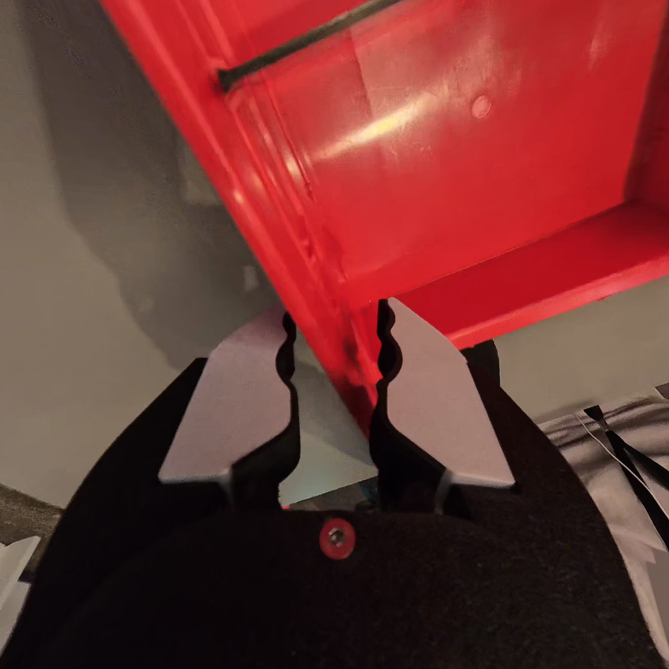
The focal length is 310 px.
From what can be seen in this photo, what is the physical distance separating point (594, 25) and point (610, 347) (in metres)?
0.246

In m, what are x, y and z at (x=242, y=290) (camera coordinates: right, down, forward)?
(-0.056, -0.028, 0.189)

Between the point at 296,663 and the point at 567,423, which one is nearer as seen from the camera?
the point at 296,663

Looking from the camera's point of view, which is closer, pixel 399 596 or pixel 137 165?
pixel 399 596

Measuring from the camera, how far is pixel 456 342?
6.75 inches

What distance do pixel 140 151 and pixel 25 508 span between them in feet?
7.301

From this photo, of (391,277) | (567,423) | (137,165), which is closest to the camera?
(137,165)

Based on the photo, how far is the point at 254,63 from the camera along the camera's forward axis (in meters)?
0.068

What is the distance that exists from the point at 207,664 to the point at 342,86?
177 mm

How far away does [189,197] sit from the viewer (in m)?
0.153

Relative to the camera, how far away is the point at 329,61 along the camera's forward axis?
12.5 cm

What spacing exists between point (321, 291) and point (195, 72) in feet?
0.235

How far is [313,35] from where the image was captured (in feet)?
0.227

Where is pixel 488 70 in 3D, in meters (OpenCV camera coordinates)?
(0.071, -0.121, 0.134)

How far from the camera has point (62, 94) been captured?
0.123 metres

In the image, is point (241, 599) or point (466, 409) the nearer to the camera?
point (241, 599)

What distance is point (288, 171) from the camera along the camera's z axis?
0.137 meters

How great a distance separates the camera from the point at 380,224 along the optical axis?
0.172 meters

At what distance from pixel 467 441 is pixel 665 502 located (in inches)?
17.07

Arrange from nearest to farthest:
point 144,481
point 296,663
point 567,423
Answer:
point 296,663, point 144,481, point 567,423

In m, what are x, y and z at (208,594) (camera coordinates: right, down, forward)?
(-0.018, 0.037, 0.045)

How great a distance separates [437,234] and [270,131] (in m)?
0.107

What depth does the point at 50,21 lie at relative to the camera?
0.361ft
